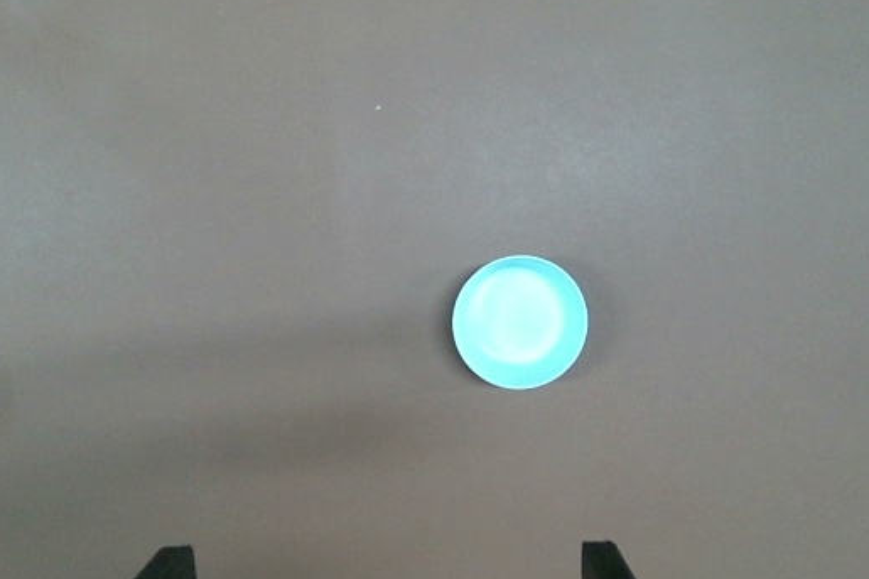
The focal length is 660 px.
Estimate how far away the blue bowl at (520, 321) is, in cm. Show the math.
True size: about 12.2 cm
Opposite edges: (453, 322), (588, 322)
Apparent size = 588 - 453 = 135 px
Depth = focal length * true size / apparent size = 660 * 12.2 / 135 = 59.6 cm
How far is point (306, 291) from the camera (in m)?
0.62
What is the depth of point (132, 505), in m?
0.66
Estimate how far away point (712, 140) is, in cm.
59.4
